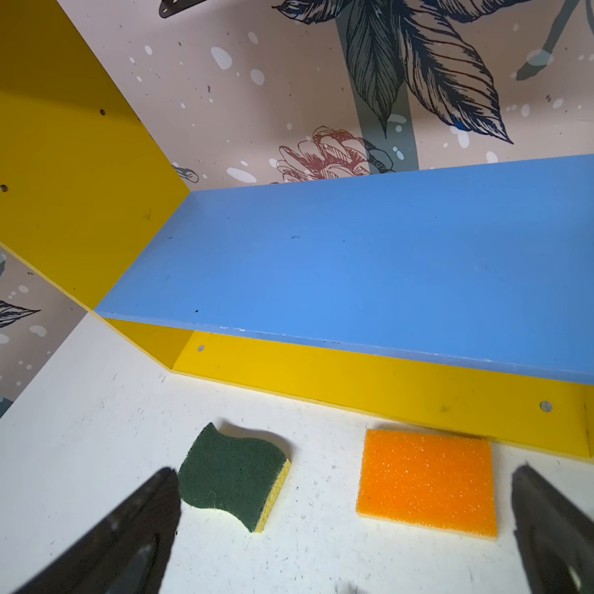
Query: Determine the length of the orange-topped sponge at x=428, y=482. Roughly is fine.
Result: About 0.11m.
